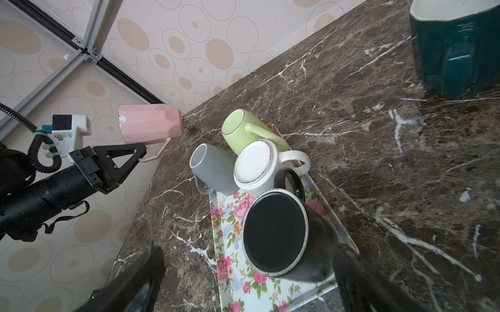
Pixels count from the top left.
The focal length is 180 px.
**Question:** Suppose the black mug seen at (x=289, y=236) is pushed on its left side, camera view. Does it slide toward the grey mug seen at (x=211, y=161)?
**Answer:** no

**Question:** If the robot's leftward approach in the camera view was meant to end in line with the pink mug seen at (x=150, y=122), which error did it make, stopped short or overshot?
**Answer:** stopped short

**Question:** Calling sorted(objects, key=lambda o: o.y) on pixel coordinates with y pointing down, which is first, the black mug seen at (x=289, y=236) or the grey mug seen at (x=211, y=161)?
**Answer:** the grey mug

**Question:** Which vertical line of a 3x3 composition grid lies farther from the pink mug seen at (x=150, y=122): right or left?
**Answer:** right

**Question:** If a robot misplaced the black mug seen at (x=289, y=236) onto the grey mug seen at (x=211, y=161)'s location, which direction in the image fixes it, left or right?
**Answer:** right

